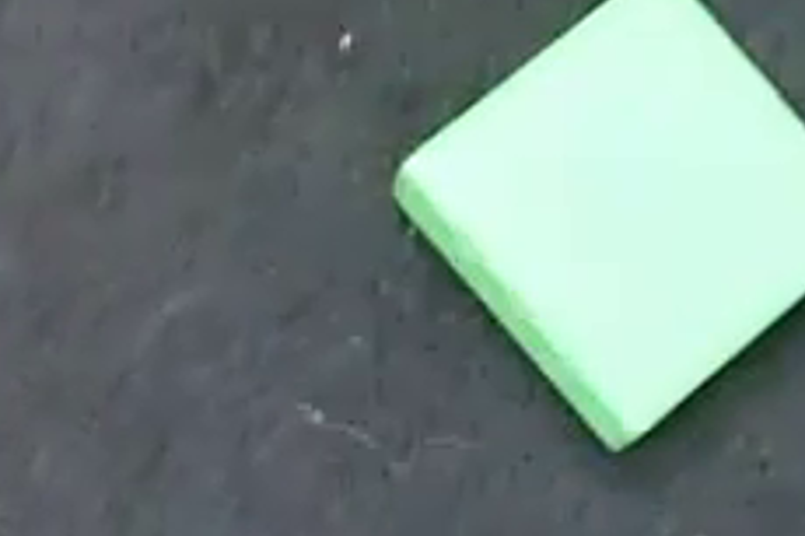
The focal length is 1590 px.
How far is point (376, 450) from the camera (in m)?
0.158
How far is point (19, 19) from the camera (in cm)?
16.1
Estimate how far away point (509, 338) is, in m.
0.161
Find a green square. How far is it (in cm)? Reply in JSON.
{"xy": [638, 204], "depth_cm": 15.6}
